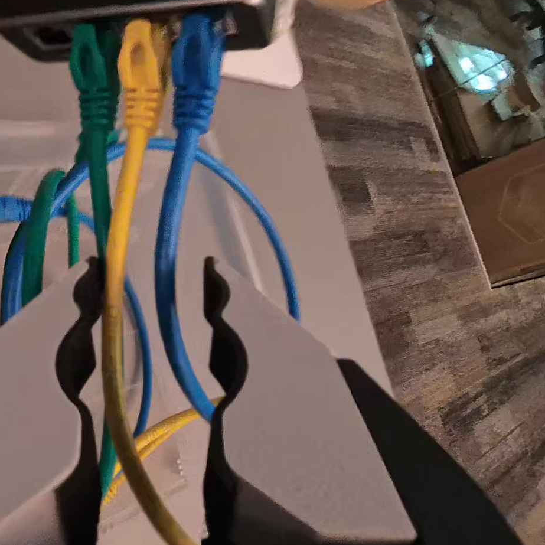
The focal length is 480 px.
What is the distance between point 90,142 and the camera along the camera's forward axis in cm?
13.7

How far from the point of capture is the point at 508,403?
246.0cm

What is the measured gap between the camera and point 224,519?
7.3cm

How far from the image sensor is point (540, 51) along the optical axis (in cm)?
497.8

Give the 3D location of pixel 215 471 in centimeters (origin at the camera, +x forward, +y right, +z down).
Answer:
(7.2, -1.0, 3.1)

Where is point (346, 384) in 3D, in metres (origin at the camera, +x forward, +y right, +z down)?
(0.094, 0.012, 0.021)

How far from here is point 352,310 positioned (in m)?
0.498

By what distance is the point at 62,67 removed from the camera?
325 millimetres

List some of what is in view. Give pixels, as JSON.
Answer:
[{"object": "green cord", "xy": [92, 80]}, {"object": "yellow cord", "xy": [142, 80]}, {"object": "blue cord", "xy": [193, 73]}]

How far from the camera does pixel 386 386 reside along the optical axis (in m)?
0.506

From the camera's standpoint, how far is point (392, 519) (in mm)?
70
